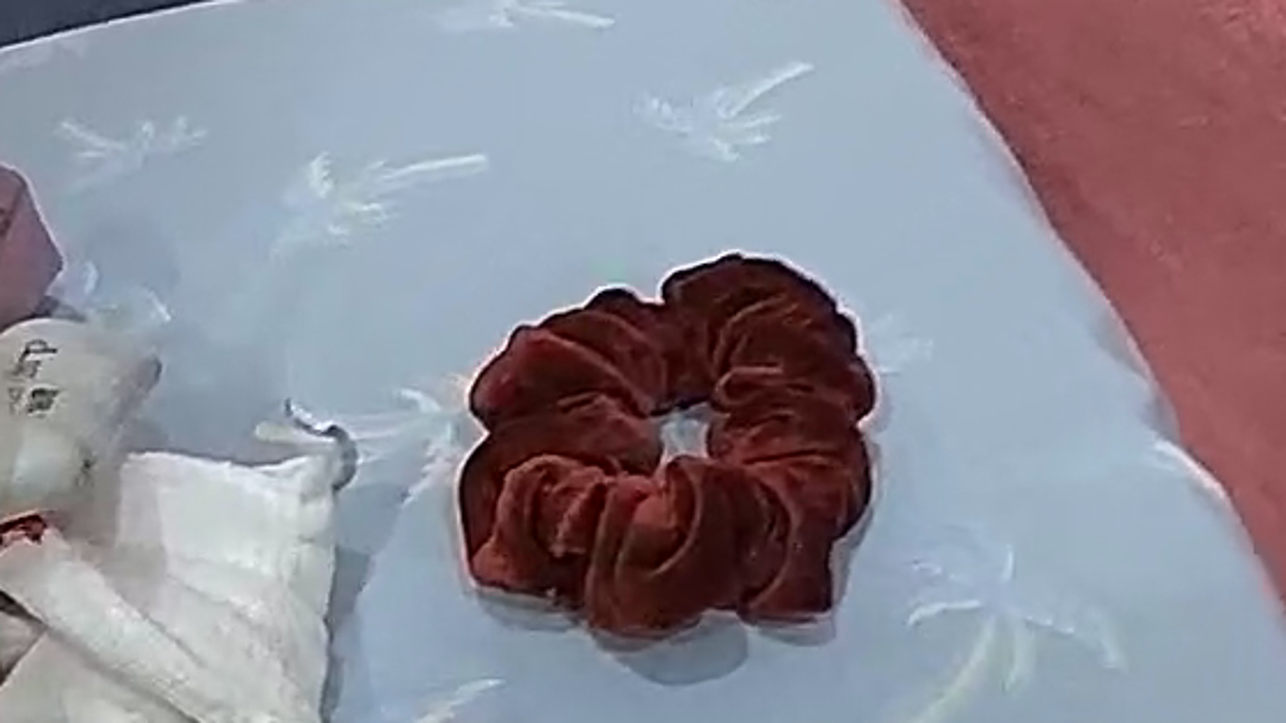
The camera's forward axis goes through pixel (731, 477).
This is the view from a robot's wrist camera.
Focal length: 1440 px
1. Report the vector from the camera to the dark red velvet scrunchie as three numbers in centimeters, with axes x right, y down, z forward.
(-2.8, 0.4, 23.3)
